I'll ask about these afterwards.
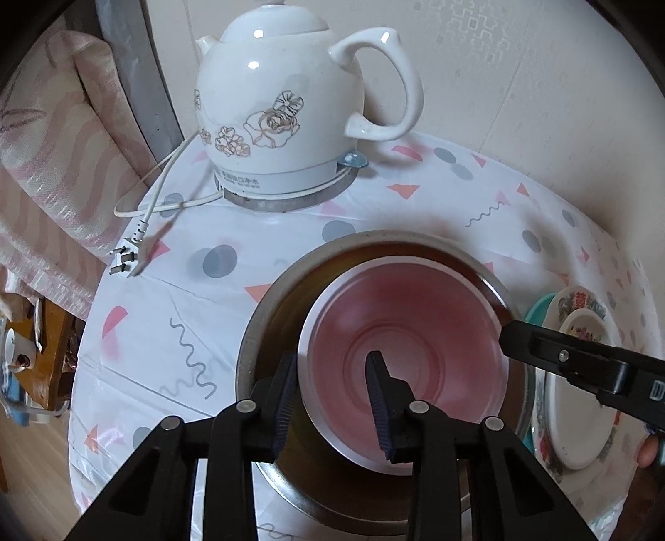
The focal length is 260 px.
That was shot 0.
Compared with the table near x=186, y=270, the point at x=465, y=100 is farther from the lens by 2.9 centimetres.
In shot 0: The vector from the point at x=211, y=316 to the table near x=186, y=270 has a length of 5.0 centimetres.
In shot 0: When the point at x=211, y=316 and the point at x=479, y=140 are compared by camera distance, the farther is the point at x=479, y=140.
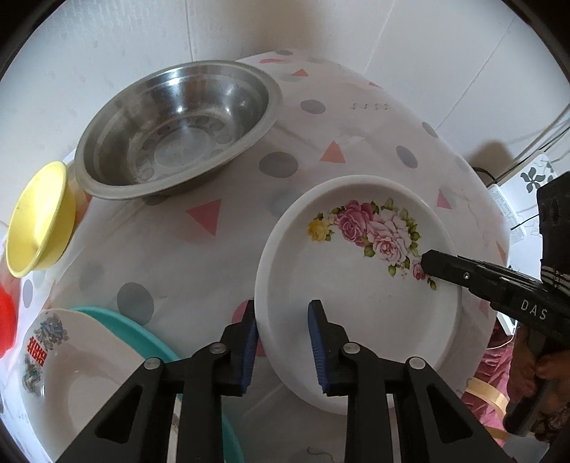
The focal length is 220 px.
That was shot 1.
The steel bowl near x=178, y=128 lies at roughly 16.7 centimetres from the camera.
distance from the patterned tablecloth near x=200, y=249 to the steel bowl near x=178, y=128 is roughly 12.6 centimetres
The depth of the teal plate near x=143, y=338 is 10.7 centimetres.
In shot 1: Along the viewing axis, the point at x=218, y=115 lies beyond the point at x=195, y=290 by 4.7 centimetres.
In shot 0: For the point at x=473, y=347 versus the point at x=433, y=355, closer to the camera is the point at x=473, y=347.
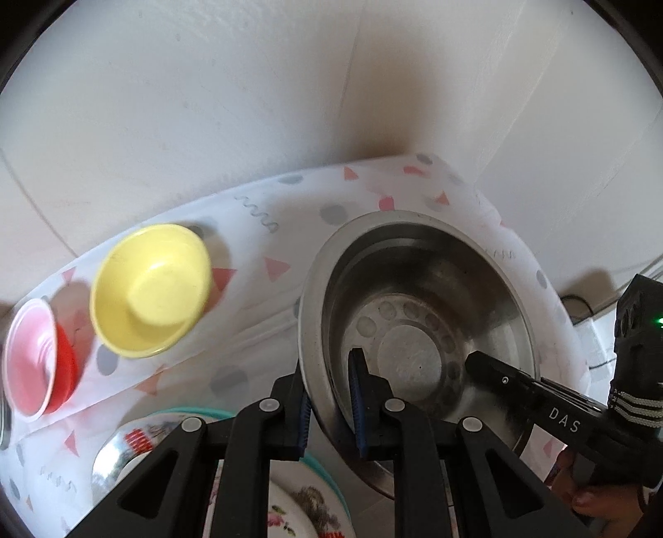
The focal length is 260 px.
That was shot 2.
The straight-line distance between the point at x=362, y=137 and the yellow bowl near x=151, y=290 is 32.7 centimetres.
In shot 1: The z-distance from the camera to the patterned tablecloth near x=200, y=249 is 13.5 centimetres.
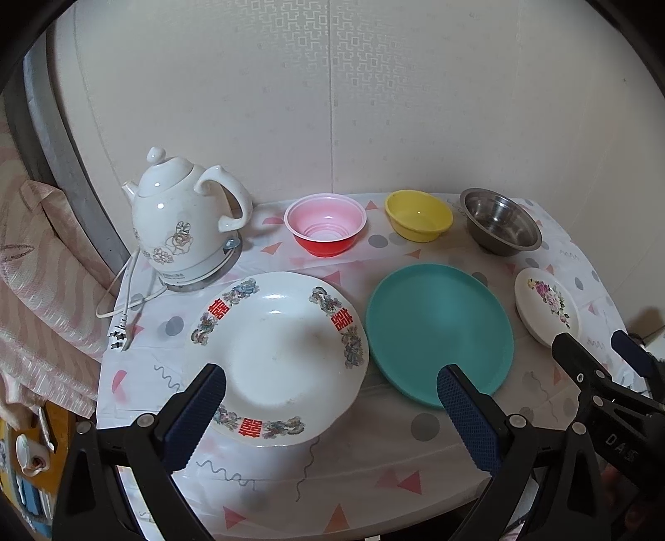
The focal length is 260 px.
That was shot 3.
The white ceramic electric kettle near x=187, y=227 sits 27.1 centimetres from the camera.
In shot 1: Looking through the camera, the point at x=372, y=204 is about 13.6 centimetres away.
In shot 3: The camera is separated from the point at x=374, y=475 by 20.0 centimetres.
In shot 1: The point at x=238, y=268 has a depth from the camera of 13.4 centimetres.
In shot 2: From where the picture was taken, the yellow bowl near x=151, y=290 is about 19.3 centimetres away.
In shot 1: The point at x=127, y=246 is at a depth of 12.9 centimetres.
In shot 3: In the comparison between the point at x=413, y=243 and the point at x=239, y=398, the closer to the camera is the point at x=239, y=398.
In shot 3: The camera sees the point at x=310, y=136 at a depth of 37.2 centimetres.
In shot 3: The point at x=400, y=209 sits 42.1 centimetres from the camera.
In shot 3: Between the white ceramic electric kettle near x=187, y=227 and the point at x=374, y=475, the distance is 34.4 centimetres.
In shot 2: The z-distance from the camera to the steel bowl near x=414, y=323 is 16.5 centimetres.
